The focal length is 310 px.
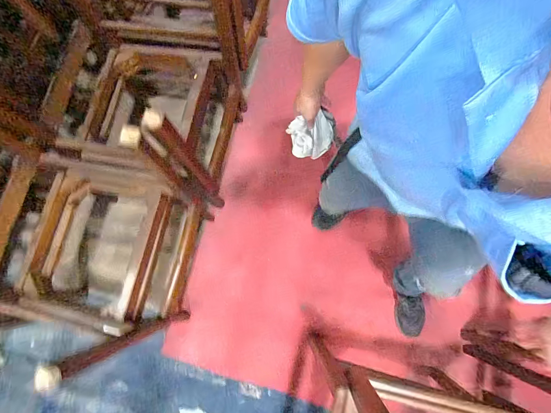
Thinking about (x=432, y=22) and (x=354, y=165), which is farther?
(x=354, y=165)

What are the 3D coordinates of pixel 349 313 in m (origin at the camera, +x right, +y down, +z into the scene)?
(0.335, 0.482, 1.422)

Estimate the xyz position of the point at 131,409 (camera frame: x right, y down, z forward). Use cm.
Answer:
(-59.4, 83.9, 130.2)

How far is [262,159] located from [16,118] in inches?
37.97

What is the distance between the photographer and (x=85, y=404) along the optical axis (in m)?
1.288

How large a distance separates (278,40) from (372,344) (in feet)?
4.458

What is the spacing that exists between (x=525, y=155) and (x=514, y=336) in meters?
1.270

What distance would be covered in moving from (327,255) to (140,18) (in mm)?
1210

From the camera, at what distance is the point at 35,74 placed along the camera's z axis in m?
1.119

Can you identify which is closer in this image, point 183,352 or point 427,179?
point 427,179

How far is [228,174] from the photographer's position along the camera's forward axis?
1454mm

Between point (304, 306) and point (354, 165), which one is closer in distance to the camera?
point (354, 165)

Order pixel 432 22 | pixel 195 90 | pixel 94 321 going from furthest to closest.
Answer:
pixel 195 90
pixel 94 321
pixel 432 22

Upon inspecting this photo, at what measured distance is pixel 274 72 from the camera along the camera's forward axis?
143.3cm

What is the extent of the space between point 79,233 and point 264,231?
0.822m

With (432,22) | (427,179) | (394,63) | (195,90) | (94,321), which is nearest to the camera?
(432,22)

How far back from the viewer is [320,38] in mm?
361

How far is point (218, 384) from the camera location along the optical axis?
1.305 m

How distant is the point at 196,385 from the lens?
4.261 ft

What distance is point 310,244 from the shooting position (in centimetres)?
152.9

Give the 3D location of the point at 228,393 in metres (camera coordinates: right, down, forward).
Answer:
(-0.195, 0.771, 1.298)

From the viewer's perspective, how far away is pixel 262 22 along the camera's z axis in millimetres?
1278

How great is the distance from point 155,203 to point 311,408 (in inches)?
39.13
